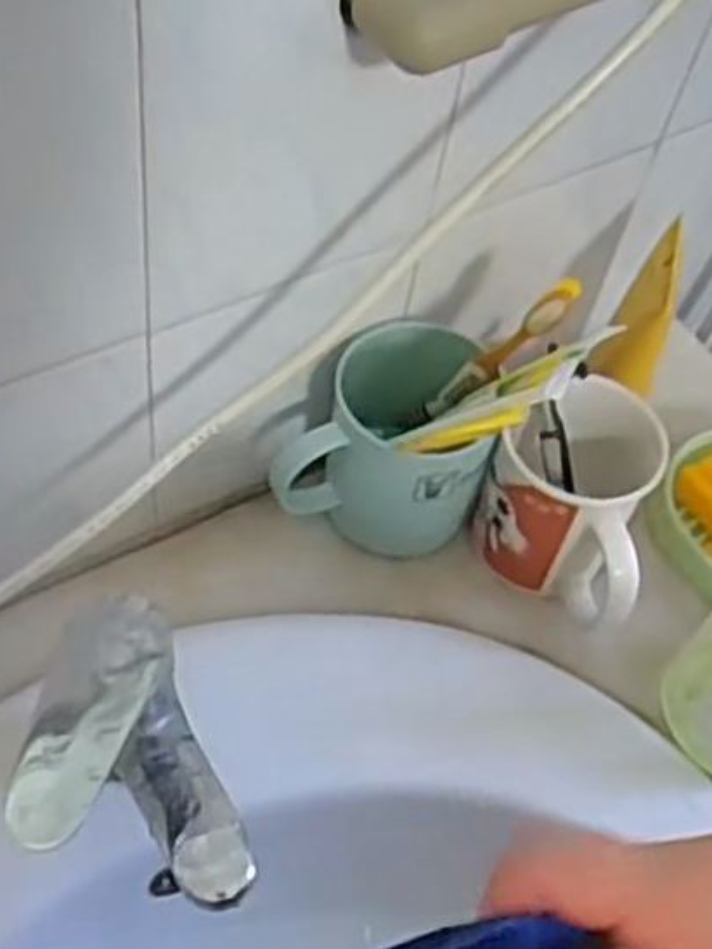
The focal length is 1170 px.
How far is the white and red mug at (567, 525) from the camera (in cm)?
61.1
